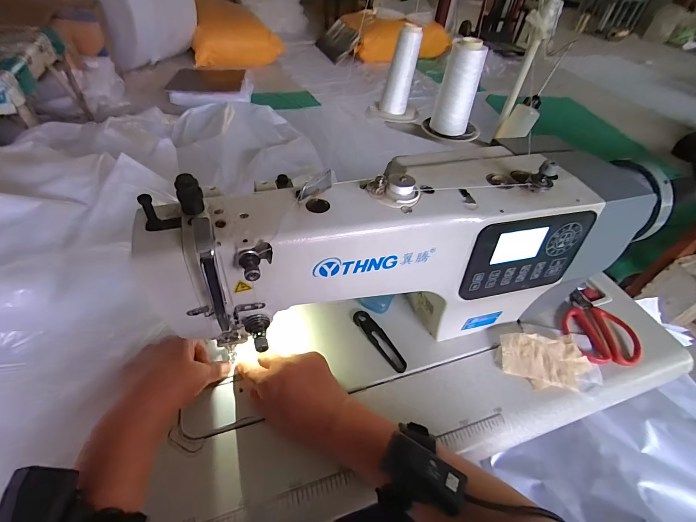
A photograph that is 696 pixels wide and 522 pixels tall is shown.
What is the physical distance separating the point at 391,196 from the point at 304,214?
0.288ft

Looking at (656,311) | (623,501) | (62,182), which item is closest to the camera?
(62,182)

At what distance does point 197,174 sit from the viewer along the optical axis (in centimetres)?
124.2

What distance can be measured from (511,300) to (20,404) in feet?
1.97

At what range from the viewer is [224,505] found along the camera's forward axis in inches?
13.36

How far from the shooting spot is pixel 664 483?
58.1 centimetres

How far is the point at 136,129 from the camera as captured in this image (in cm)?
116.0

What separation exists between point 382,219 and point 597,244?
36.6 centimetres

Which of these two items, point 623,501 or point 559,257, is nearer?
point 559,257

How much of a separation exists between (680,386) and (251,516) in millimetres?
860

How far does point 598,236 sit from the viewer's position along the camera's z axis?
480mm

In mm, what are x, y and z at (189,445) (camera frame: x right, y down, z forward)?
(-172, 200, 374)

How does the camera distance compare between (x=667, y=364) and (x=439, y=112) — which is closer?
(x=667, y=364)

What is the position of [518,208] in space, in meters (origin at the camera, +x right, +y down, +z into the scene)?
(0.171, -0.052, 0.343)

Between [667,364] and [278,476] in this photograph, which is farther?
[667,364]

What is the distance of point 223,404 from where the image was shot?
0.40 meters

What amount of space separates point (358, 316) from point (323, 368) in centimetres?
13.0

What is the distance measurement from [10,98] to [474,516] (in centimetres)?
212.1

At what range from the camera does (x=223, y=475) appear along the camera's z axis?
14.05 inches

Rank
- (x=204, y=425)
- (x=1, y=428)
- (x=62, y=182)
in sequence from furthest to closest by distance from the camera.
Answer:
(x=62, y=182)
(x=204, y=425)
(x=1, y=428)

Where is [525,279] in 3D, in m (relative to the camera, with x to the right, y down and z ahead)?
(0.212, 0.023, 0.411)

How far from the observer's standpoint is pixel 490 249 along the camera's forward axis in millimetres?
358

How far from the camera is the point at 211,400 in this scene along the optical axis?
1.335ft
